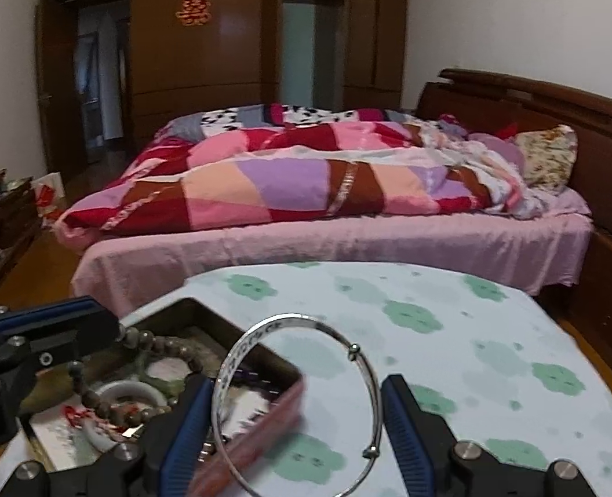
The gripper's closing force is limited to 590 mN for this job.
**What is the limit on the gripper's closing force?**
The closing force is limited to 590 mN.

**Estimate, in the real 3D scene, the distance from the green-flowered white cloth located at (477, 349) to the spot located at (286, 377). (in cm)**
20.9

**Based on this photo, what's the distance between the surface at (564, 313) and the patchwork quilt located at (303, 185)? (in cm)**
134.5

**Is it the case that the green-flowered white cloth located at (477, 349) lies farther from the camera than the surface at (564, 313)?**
no

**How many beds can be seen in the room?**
There is one bed.

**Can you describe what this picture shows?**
A gripper holds a silver bangle over a table with a white and green patterned cloth and an open box of jewelry, with a bed covered in colorful bedding behind it.

